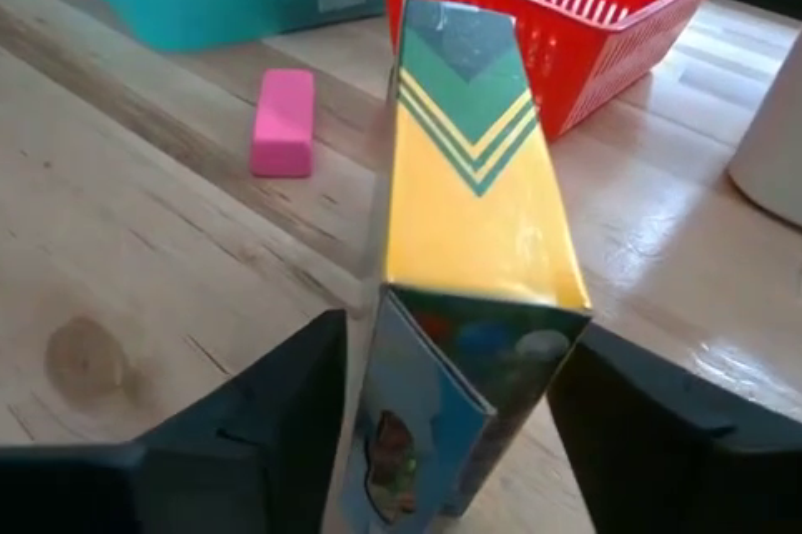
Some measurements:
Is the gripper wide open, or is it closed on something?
The gripper is closed on a yellow and green box.

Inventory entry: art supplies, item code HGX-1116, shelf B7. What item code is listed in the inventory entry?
Item code HGX-1116

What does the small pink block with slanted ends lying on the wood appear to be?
It appears to be an eraser.

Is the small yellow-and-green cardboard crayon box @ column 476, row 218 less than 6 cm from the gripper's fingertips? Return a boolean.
True

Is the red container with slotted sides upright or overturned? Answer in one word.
Upright

